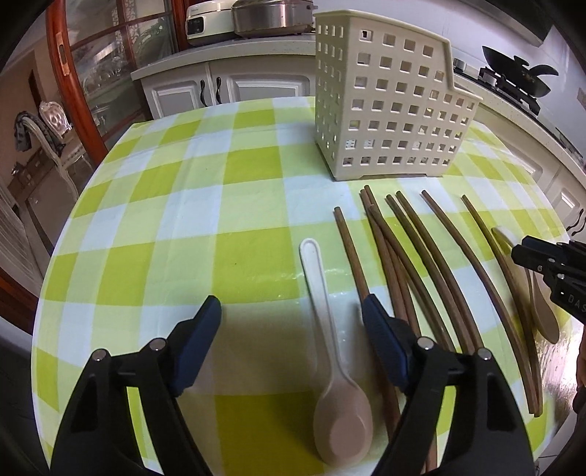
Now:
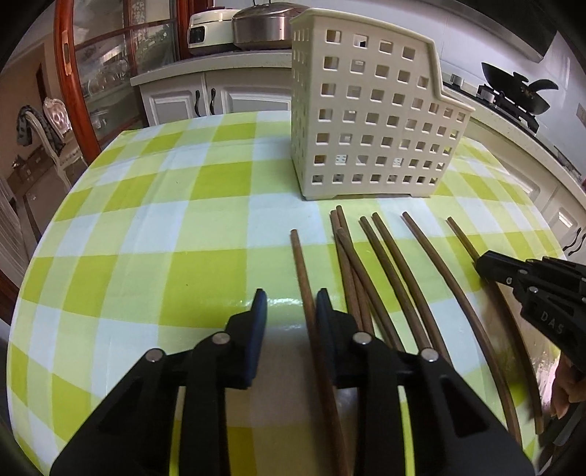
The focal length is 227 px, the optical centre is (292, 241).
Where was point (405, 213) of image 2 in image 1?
[424, 191]
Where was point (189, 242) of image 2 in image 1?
[231, 223]
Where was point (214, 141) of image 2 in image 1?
[235, 128]
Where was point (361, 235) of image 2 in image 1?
[389, 211]
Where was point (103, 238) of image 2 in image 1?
[135, 228]
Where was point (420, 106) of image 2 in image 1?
[436, 97]
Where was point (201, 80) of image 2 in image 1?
[206, 70]
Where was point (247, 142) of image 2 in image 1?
[269, 128]
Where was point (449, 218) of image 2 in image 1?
[463, 196]
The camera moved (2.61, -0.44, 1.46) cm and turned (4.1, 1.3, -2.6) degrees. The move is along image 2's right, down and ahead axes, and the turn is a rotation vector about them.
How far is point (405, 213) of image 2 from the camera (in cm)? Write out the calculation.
Match in image 1: (424, 191)
Lens distortion: too large to triangulate
Estimated depth ~ 17.8 cm
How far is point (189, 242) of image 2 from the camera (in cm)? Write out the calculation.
Match in image 1: (231, 223)
Lens distortion: too large to triangulate
Estimated depth ~ 15.7 cm
